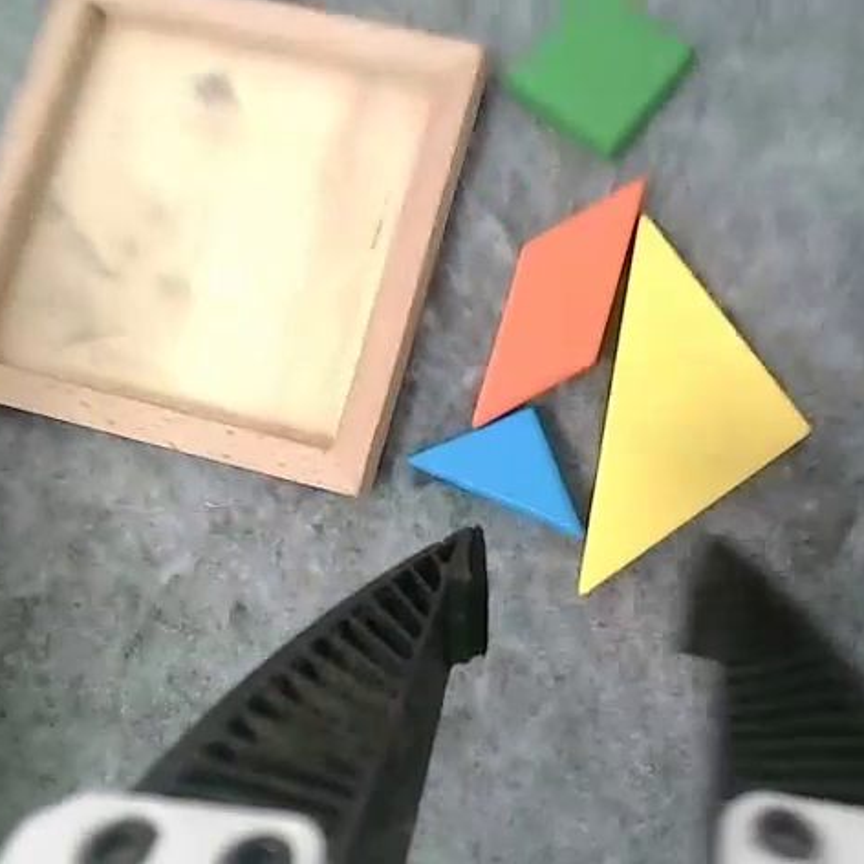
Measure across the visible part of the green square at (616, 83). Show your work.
Physical span: about 3.5 cm
Opposite edges: (554, 32), (651, 112)
Span in the image = sqrt((651 - 554)^2 + (112 - 32)^2) = 126 px
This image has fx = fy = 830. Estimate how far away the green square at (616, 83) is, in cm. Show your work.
Distance from the camera = focal length * physical span / span in the image = 830 * 3.5 / 126 = 23.1 cm
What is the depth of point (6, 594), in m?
0.223
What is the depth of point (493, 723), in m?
0.206
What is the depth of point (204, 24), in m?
0.234
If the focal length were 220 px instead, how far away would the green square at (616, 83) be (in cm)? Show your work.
Distance from the camera = focal length * physical span / span in the image = 220 * 3.5 / 126 = 6.1 cm
